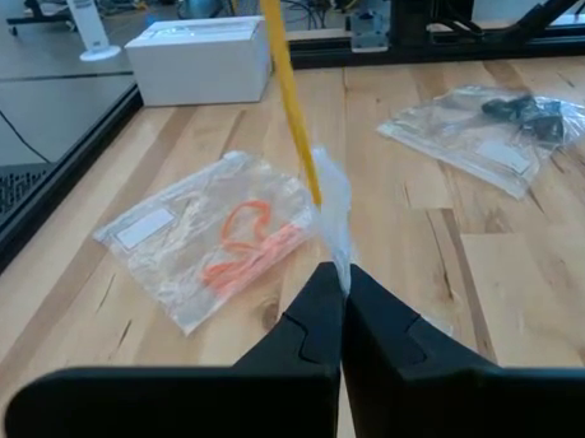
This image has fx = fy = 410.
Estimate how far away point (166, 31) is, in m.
0.523
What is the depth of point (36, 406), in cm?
3.5
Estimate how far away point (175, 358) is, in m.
0.257
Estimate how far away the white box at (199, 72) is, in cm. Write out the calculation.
Actual size ≈ 10.8 cm
Edges: (196, 20), (201, 103)
Size in the image = √((201 − 196)² + (103 − 20)²) = 83 px
Distance = focal length × actual size ÷ size in the image = 410 × 10.8 ÷ 83 = 53.3 cm
